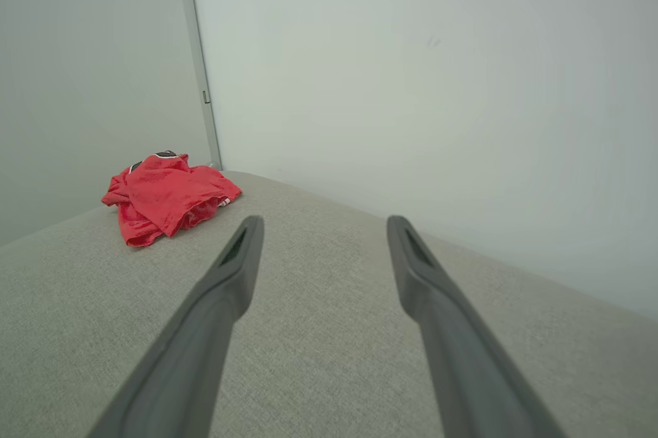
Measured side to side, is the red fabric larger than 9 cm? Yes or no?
yes
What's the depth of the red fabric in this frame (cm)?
Around 42.9 cm.
